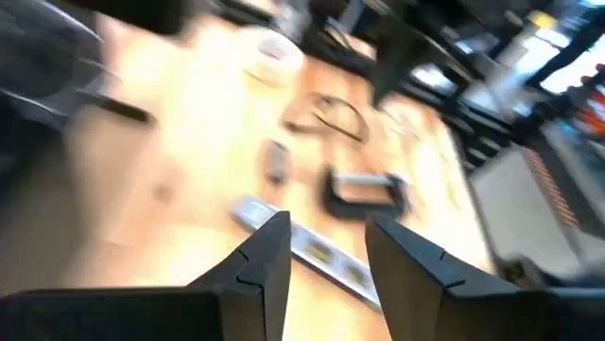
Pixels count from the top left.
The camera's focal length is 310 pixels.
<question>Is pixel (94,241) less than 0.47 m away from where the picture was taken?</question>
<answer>yes</answer>
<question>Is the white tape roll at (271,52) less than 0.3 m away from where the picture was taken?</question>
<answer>no</answer>
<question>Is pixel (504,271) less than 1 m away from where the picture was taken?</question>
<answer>yes</answer>
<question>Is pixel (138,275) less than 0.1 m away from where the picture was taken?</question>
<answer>no</answer>
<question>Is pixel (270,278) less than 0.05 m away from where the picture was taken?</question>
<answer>no</answer>
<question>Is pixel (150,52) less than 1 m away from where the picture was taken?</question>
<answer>yes</answer>
